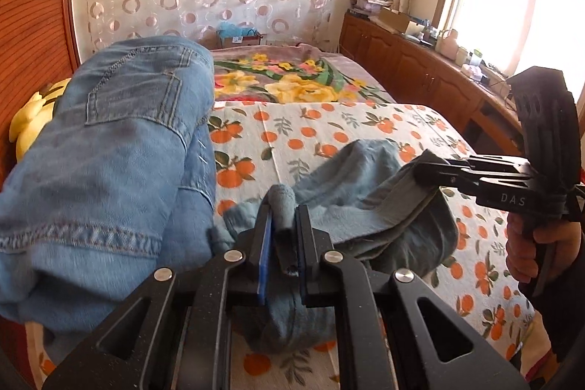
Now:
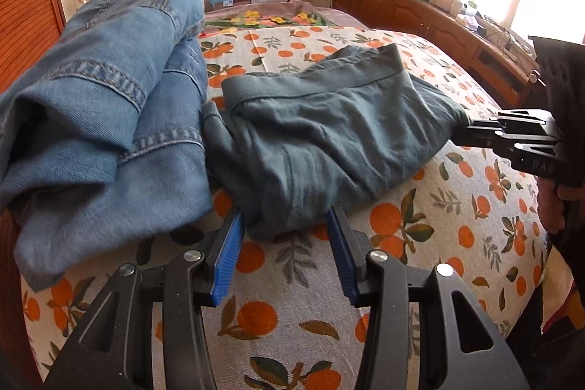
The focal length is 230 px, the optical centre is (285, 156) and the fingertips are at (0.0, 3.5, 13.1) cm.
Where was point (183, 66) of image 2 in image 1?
[193, 178]
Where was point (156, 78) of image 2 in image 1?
[169, 214]
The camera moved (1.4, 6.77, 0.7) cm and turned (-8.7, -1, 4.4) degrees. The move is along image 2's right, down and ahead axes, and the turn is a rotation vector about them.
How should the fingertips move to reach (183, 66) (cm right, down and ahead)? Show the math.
Same point in image 1: (193, 178)
Lens distortion: too large to triangulate
Depth by eye ≈ 15.0 cm
Right of the camera ≈ -7.6 cm
Down from the camera ≈ -6.7 cm
From the fingertips = (right, down, depth) - fingertips = (-7.6, -6.7, 15.0) - (0.0, 3.5, 13.1) = (-7.6, -10.2, 1.9) cm
Between the fingers? no
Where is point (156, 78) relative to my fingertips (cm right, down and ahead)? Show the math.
Same point in image 1: (169, 214)
Lens distortion: too large to triangulate
Depth by eye ≈ 11.1 cm
Right of the camera ≈ -7.4 cm
Down from the camera ≈ -4.5 cm
From the fingertips = (right, down, depth) - fingertips = (-7.4, -4.5, 11.1) - (0.0, 3.5, 13.1) = (-7.4, -8.0, -2.0) cm
Between the fingers? no
